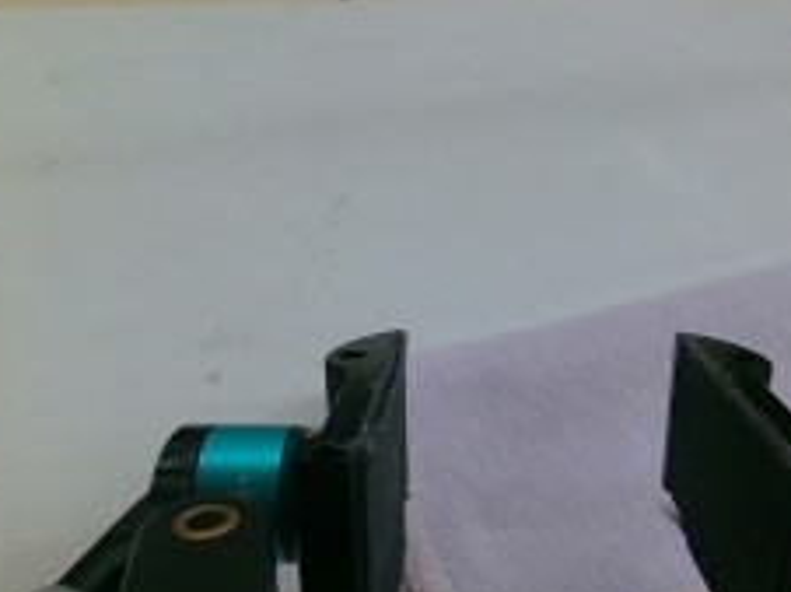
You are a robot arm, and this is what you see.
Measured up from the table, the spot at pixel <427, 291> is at 0.0 cm.
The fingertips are 5.0 cm off the table.
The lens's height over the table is 14.2 cm.
